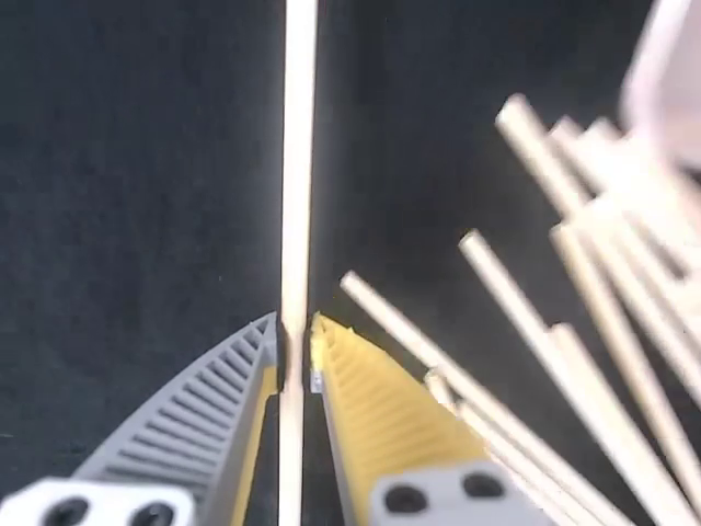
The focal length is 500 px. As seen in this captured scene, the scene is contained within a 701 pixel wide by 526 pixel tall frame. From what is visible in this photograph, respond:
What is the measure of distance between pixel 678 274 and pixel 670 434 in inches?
2.37

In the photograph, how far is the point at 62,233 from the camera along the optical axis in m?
0.141

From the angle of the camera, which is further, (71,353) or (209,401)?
(71,353)

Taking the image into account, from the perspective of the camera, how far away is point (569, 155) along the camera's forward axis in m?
0.146

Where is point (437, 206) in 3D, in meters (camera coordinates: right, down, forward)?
(0.030, -0.015, 0.147)

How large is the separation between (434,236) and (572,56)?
6.2cm

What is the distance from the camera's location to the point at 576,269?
15.6 centimetres

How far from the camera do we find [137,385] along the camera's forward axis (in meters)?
0.155

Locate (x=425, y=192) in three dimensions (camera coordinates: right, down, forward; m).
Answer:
(0.026, -0.019, 0.146)

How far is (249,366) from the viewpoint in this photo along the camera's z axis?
0.110m

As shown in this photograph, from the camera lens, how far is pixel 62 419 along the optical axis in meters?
0.157

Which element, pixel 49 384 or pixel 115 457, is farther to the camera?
pixel 49 384

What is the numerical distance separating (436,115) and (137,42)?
8.1cm

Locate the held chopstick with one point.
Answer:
(299, 166)

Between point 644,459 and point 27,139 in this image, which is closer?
point 27,139

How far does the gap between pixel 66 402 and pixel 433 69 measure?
14.8 centimetres

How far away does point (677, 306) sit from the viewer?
16.0 centimetres

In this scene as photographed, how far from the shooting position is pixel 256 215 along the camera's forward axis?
14.3cm
